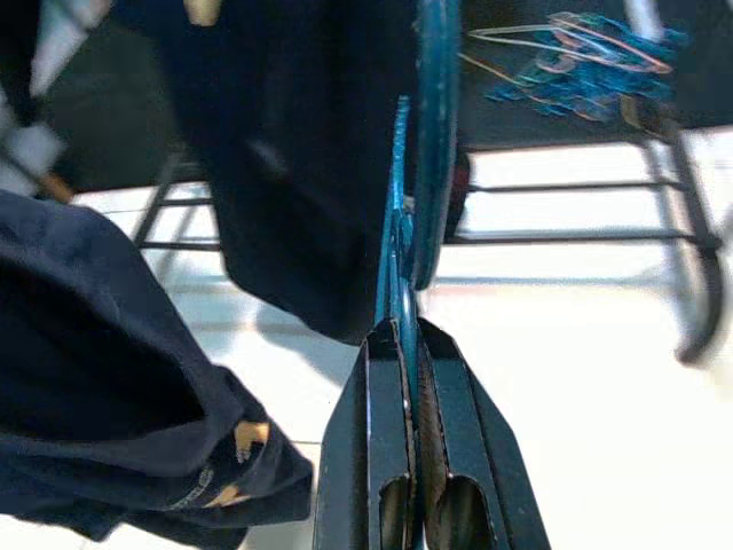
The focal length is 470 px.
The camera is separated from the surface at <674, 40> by 1038mm.
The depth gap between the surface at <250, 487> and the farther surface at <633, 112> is 586mm.
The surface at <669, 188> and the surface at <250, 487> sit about 869mm from each other.
